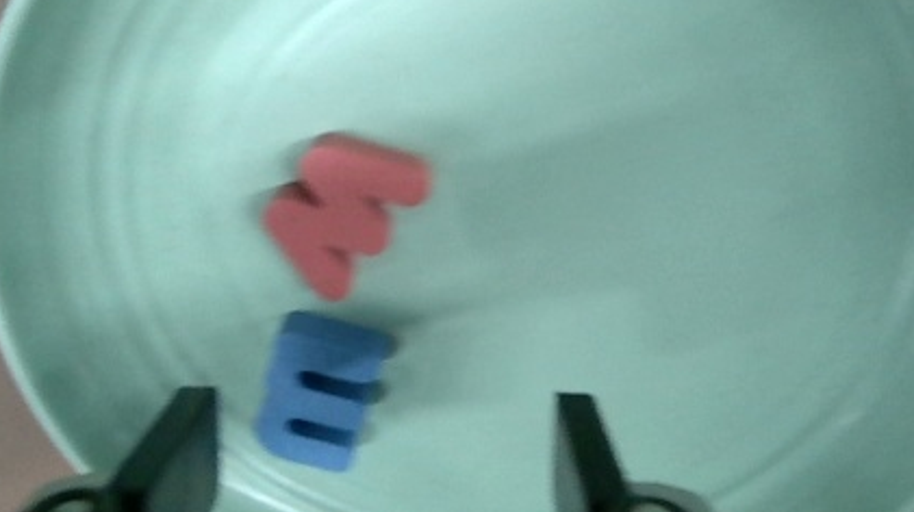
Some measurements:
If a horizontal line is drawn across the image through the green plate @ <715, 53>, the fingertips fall below it.
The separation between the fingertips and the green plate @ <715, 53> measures 10.1 cm.
